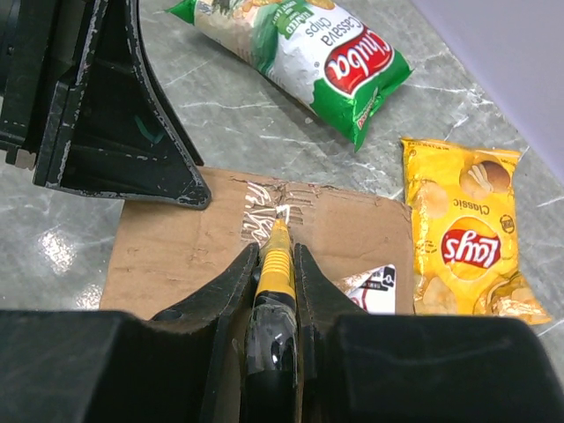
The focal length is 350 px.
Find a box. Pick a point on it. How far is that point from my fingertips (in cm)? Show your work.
Where the fingertips would meet: pixel (276, 252), depth ≈ 14.9 cm
Box: pixel (171, 248), depth ≈ 20.2 cm
Forward = object depth - fingertip depth = 20.2 - 14.9 = 5.3 cm
Right of the fingertips ≈ -6.3 cm
Down from the fingertips ≈ 0.4 cm
Straight-line distance = sqrt(forward^2 + right^2 + down^2) = sqrt(5.3^2 + (-6.3)^2 + 0.4^2) = 8.2 cm
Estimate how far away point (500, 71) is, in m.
0.503
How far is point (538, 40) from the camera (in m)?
0.440
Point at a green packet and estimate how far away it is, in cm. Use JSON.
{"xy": [315, 50], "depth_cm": 36.7}
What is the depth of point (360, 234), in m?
0.225
